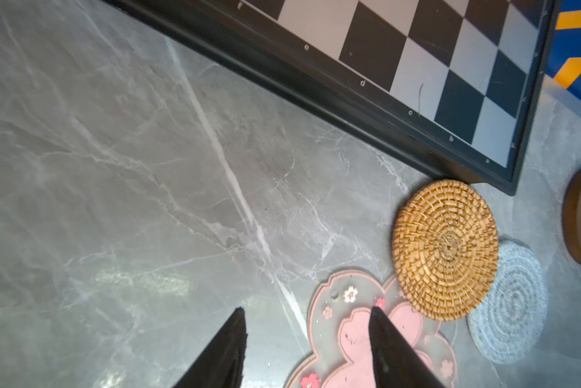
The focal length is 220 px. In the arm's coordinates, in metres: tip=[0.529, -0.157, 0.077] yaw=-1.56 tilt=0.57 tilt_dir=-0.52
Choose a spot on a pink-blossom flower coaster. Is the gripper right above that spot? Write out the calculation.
Pink-blossom flower coaster: pixel (336, 371)
Going straight down, the gripper lands at: (278, 276)
Error right in the image ≈ 0.043 m
Error up in the image ≈ -0.069 m
Image right, in the arm's axes = (cos(yaw), sin(yaw)) = (cos(-1.56), sin(-1.56)) = (0.011, -1.000)
Image up, in the arm's axes = (-sin(yaw), cos(yaw)) = (1.000, 0.011)
Move = error right × image right + error up × image up = 0.043 × (0.011, -1.000) + (-0.069) × (1.000, 0.011) = (-0.069, -0.044) m
Goal = tip + move = (0.529, -0.157) + (-0.069, -0.044) = (0.460, -0.201) m
Distance to move = √((-0.069)² + (-0.044)²) = 0.082 m
Lined up (within 0.02 m)? 0.082 ≥ 0.02, so no
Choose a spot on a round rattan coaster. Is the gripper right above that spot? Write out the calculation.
Round rattan coaster: pixel (444, 234)
Going straight down, the gripper lands at: (278, 276)
Error right in the image ≈ 0.140 m
Error up in the image ≈ 0.020 m
Image right, in the arm's axes = (cos(yaw), sin(yaw)) = (cos(-1.56), sin(-1.56)) = (0.011, -1.000)
Image up, in the arm's axes = (-sin(yaw), cos(yaw)) = (1.000, 0.011)
Move = error right × image right + error up × image up = 0.140 × (0.011, -1.000) + 0.020 × (1.000, 0.011) = (0.022, -0.140) m
Goal = tip + move = (0.529, -0.157) + (0.022, -0.140) = (0.551, -0.297) m
Distance to move = √(0.022² + (-0.140)²) = 0.142 m
Lined up (within 0.02 m)? 0.142 ≥ 0.02, so no
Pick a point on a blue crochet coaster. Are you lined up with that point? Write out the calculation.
Blue crochet coaster: pixel (505, 323)
Going straight down, the gripper lands at: (278, 276)
Error right in the image ≈ 0.216 m
Error up in the image ≈ -0.062 m
Image right, in the arm's axes = (cos(yaw), sin(yaw)) = (cos(-1.56), sin(-1.56)) = (0.011, -1.000)
Image up, in the arm's axes = (-sin(yaw), cos(yaw)) = (1.000, 0.011)
Move = error right × image right + error up × image up = 0.216 × (0.011, -1.000) + (-0.062) × (1.000, 0.011) = (-0.060, -0.217) m
Goal = tip + move = (0.529, -0.157) + (-0.060, -0.217) = (0.469, -0.374) m
Distance to move = √((-0.060)² + (-0.217)²) = 0.225 m
Lined up (within 0.02 m)? 0.225 ≥ 0.02, so no
